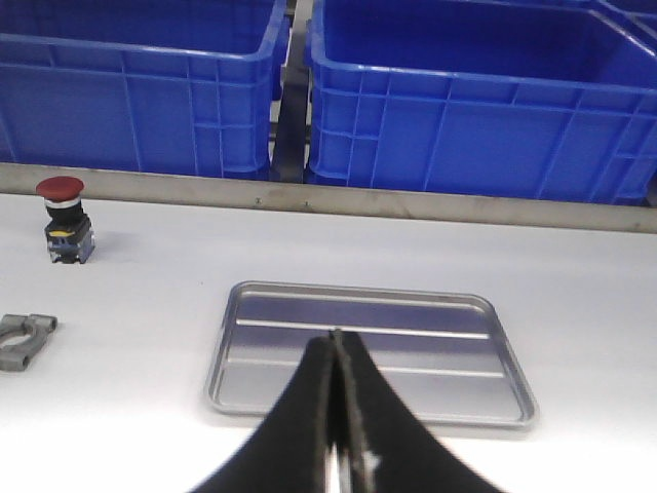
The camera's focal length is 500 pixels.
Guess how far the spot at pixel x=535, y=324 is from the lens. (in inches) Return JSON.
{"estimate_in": 18.1}
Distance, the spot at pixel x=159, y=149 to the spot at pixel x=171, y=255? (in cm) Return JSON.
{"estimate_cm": 13.8}
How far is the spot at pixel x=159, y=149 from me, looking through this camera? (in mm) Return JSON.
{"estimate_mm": 572}
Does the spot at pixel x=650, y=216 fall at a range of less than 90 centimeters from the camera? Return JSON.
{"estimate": true}
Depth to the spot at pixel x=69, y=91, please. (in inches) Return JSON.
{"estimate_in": 20.8}
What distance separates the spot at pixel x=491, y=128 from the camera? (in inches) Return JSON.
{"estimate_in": 21.6}
